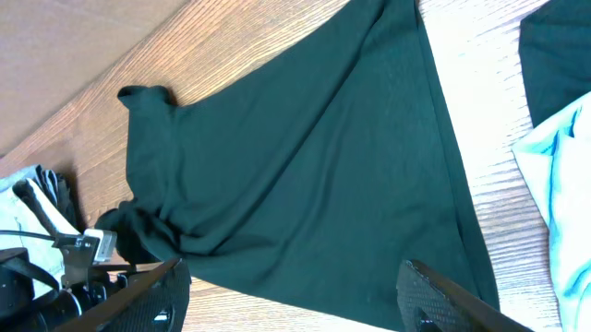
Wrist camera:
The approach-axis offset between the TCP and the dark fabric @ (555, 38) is 21.6 cm.
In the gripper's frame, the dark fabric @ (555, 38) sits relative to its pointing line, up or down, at 6.4 cm up.
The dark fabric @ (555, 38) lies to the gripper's right.
